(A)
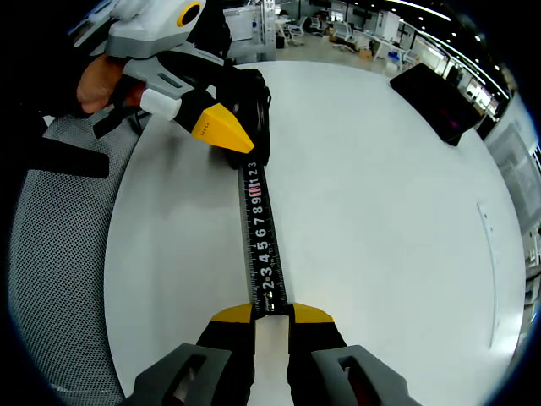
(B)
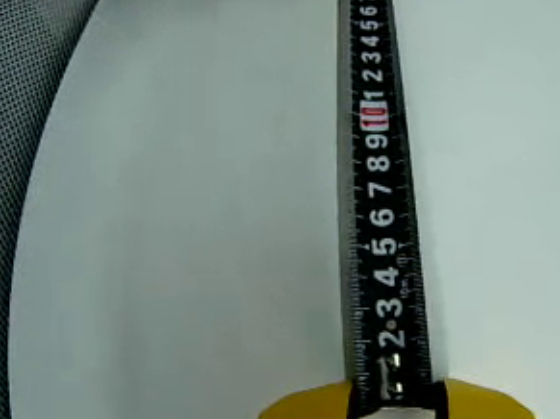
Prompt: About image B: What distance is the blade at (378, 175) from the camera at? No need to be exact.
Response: 0.13 metres

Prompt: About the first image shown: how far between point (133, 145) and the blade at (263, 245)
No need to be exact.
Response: 0.30 metres

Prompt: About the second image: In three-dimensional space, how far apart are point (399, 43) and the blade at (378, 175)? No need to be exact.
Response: 0.08 metres

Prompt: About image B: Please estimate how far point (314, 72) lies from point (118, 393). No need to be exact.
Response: 0.16 metres

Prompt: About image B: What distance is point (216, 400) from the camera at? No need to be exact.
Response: 0.14 metres

